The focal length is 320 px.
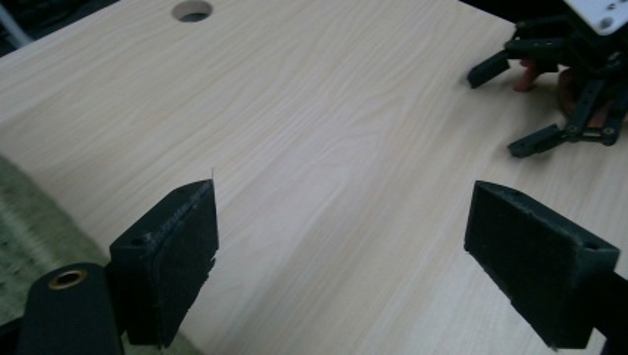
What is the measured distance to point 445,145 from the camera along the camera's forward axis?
30.5 centimetres

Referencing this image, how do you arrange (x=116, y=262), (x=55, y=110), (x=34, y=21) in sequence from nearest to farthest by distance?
(x=116, y=262) < (x=55, y=110) < (x=34, y=21)

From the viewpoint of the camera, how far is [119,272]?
0.210 feet

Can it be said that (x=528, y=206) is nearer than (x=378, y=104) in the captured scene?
Yes

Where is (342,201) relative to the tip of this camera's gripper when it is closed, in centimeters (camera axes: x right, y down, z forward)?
(1.4, 1.3, 15.5)

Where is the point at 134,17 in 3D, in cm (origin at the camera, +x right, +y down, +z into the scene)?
(-21.9, -19.6, 38.7)

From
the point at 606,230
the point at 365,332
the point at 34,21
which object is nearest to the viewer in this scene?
the point at 365,332

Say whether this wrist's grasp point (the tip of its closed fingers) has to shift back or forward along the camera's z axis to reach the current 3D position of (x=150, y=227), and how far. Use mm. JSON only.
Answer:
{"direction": "back", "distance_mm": 44}

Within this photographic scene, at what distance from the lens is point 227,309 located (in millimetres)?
222

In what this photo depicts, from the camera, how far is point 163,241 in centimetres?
6.8

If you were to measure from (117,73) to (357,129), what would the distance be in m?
0.257

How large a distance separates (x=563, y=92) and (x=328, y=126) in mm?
248

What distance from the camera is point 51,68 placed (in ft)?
1.097

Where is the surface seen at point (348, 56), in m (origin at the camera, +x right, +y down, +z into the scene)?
(0.039, -0.138, 0.366)

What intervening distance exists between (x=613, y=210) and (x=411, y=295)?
0.662 feet

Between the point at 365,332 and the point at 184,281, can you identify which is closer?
the point at 184,281

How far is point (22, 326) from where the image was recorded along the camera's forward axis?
5.0cm

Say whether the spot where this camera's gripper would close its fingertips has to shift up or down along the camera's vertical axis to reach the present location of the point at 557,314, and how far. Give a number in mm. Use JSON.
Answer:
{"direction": "down", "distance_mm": 21}

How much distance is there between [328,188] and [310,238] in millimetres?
48

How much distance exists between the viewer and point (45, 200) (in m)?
0.252

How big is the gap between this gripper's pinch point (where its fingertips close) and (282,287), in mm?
141

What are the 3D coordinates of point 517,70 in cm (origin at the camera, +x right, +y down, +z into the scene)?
(23.3, -12.3, 36.6)

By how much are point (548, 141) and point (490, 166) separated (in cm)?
4.8

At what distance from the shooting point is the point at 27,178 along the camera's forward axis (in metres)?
0.263

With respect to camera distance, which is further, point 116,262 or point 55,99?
point 55,99

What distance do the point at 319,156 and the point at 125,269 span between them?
0.236 m

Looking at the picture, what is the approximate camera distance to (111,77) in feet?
1.088
